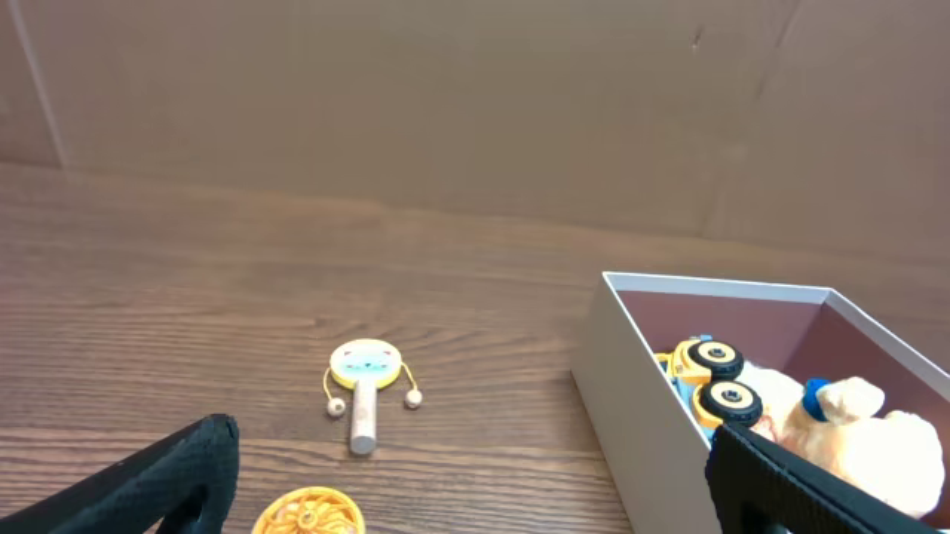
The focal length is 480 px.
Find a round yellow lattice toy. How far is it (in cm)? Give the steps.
Location: (315, 511)
Edges: (264, 510), (359, 510)
Span in the image = 359 - 264 = 95 px
Real span ≈ 4.4 cm
Depth = focal length * real span / span in the image = 480 * 4.4 / 95 = 22.2 cm
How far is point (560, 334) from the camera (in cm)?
42.3
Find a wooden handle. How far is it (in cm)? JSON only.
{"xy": [364, 392], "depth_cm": 31.2}
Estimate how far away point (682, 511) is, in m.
0.226
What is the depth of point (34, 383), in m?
0.299
